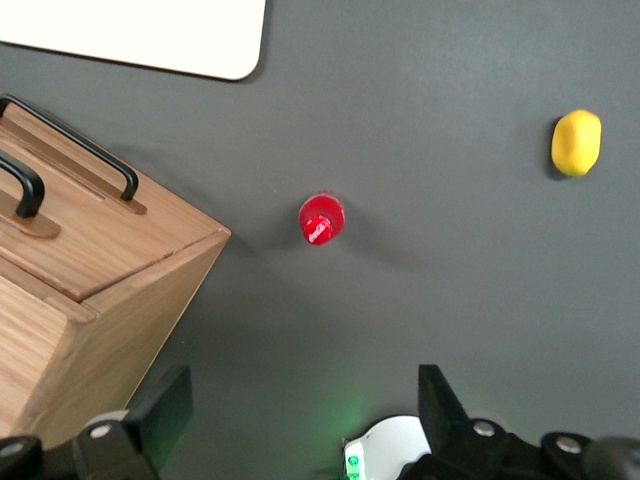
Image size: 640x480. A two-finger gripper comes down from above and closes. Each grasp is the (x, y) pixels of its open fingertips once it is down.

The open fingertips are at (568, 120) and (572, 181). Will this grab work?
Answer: No

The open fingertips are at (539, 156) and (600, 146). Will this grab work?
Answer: Yes

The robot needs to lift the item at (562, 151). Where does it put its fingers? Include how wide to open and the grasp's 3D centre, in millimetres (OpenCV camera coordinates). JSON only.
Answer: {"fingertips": [[566, 178], [577, 108]], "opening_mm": 90, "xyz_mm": [325, -127, 502]}

